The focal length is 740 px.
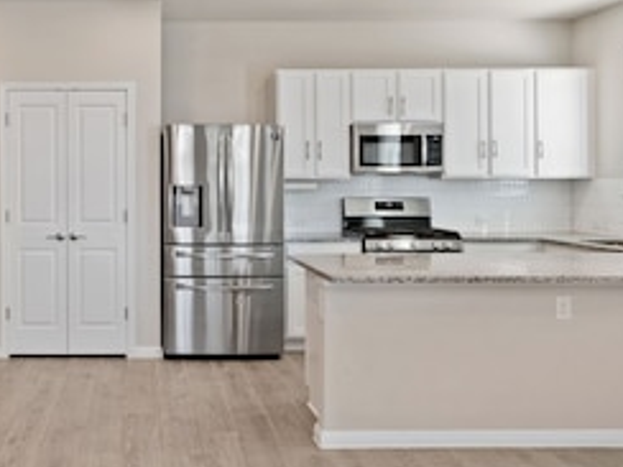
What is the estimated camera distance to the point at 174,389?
464 cm

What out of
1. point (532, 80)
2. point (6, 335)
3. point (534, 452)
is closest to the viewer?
point (534, 452)

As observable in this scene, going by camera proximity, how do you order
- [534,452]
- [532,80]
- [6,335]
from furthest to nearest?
[532,80] > [6,335] > [534,452]

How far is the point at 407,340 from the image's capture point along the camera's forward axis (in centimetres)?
387

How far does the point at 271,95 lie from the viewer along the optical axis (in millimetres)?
6129

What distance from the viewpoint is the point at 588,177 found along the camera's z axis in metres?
6.56

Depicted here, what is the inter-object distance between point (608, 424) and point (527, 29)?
12.2 ft

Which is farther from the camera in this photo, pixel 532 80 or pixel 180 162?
pixel 532 80

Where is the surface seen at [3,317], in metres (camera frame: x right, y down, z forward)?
(-2.29, 0.64, 5.16)

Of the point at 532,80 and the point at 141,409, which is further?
the point at 532,80

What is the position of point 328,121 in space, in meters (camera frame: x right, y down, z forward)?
(0.09, -0.90, 5.96)

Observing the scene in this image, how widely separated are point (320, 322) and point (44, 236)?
2.44 meters

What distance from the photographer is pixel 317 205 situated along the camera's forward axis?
637 centimetres

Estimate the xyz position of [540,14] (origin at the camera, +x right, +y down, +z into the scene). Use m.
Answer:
(1.76, -1.78, 6.40)

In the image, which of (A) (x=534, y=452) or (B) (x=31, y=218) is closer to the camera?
(A) (x=534, y=452)

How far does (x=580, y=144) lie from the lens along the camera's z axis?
6.45m

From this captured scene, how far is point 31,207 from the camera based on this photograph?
204 inches

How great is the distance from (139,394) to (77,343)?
1.07 meters

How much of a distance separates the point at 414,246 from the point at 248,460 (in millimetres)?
2798

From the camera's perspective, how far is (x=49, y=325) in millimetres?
5250

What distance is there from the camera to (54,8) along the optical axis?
16.9ft

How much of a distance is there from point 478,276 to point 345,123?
2597 millimetres

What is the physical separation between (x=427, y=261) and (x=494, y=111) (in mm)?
2482
